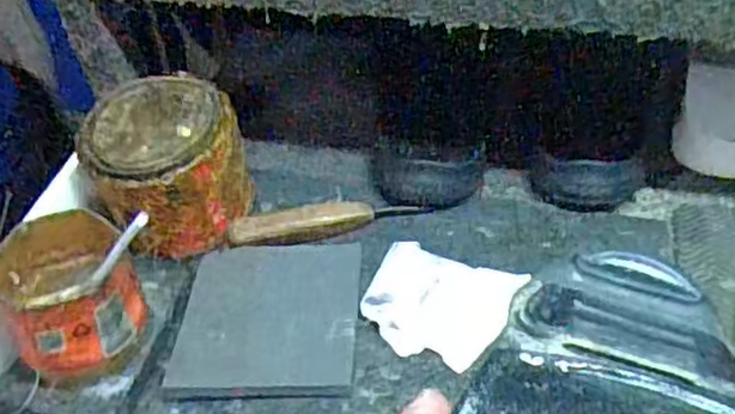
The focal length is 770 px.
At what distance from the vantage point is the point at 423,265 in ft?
1.741

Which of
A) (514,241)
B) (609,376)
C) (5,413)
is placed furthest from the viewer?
(514,241)

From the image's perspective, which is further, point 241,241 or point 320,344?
point 241,241

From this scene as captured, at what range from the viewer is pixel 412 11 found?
47.8 cm

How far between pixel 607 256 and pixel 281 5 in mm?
275

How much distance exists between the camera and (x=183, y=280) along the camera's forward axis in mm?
547

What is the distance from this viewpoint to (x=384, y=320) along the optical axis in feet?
1.675

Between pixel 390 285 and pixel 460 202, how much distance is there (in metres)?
0.102

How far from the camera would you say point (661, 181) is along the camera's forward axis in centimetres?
59.3

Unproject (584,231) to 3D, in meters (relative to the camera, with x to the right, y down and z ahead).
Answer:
(0.156, 0.018, 0.554)

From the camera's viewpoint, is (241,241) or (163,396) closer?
(163,396)

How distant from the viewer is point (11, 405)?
0.486 metres

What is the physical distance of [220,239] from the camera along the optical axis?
0.568 metres

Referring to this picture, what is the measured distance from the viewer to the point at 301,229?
567mm

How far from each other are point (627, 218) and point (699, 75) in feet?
0.459

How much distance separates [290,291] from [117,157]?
0.145 meters

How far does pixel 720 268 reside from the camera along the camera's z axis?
0.515 metres

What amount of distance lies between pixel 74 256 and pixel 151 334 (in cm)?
7.4

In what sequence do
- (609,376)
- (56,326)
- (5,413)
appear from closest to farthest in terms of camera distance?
(609,376)
(56,326)
(5,413)

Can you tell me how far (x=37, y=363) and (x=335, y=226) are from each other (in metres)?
0.218

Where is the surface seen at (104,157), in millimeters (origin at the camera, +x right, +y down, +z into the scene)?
(-176, -33, 518)

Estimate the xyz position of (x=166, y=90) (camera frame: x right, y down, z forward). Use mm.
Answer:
(-143, -83, 554)

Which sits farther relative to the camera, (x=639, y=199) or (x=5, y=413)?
(x=639, y=199)
